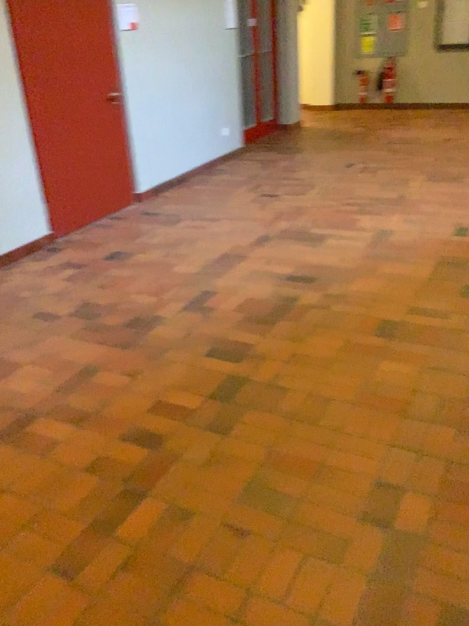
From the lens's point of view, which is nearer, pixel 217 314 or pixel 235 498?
pixel 235 498

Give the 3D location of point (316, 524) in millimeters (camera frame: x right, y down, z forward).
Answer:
(271, 695, 2020)

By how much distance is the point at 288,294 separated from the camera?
361 cm

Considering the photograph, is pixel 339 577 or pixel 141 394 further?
pixel 141 394

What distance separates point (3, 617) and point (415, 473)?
1434mm

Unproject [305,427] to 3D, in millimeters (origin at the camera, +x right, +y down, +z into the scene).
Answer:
(290, 468, 2483)

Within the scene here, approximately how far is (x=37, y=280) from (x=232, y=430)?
7.06ft

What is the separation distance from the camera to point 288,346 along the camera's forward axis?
3079mm

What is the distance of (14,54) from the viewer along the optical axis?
4.21 meters

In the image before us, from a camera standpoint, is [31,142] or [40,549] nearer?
[40,549]

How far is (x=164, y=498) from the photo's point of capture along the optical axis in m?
2.16

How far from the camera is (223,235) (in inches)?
182

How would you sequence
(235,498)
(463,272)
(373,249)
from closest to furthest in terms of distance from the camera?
(235,498), (463,272), (373,249)

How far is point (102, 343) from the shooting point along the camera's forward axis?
321 cm

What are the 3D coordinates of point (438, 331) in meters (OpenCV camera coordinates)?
(1.05, 0.10, 3.12)

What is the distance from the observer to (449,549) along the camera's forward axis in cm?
191

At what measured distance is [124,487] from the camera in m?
2.22

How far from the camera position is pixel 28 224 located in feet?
15.1

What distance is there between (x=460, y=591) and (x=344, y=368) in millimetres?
1217

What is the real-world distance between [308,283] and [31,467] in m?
2.03

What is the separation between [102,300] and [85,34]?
2413 mm

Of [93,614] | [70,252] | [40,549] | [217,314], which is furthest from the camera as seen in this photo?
[70,252]

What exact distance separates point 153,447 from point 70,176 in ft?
10.3
